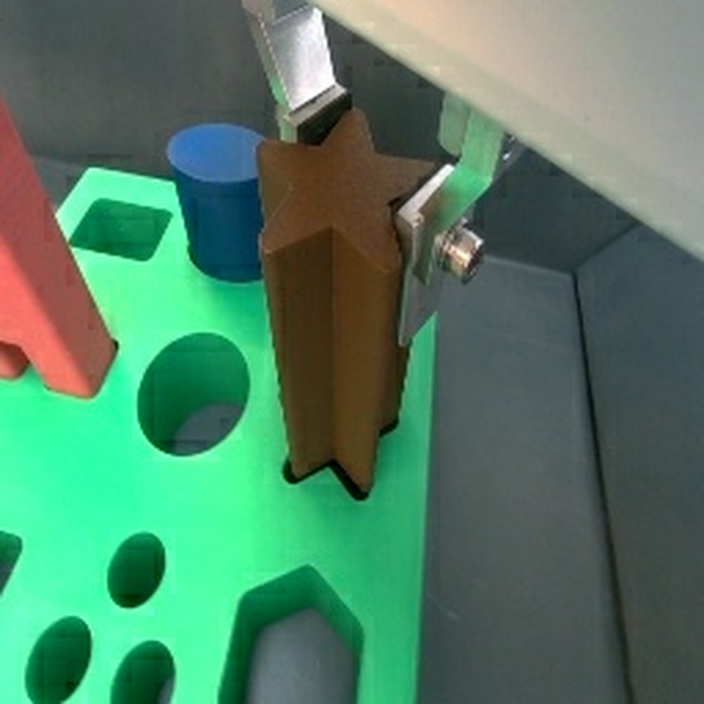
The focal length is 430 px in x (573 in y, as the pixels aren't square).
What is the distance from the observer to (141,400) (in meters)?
0.20

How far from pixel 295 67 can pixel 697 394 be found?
0.772 feet

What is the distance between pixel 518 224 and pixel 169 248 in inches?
9.51

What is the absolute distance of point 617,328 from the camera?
27.4cm

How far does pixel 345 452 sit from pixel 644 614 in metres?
0.16

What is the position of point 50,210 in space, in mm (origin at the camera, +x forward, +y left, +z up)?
(159, 109, 40)

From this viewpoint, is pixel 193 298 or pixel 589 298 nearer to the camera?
pixel 193 298

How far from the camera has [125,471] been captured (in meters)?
0.18

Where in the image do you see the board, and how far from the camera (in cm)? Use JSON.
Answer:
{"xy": [204, 592], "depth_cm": 16.3}

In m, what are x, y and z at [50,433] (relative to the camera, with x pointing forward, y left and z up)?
(0.191, 0.131, -0.027)

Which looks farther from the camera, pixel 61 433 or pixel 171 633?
pixel 61 433

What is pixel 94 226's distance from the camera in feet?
0.88

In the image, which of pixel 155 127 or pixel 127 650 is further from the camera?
pixel 155 127

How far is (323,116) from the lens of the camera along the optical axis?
0.14 meters

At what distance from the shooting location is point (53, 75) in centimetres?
33.3

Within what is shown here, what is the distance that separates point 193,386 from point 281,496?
8.6cm

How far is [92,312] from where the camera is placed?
0.619ft

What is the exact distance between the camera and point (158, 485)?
0.596 feet
